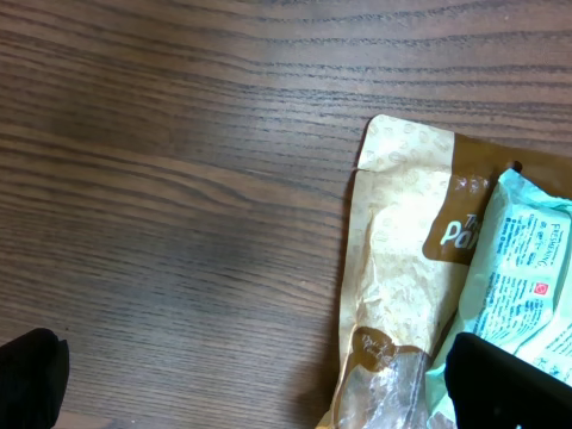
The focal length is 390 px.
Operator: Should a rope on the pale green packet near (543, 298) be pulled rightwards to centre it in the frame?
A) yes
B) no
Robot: B
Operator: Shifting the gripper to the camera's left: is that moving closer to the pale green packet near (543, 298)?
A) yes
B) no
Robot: B
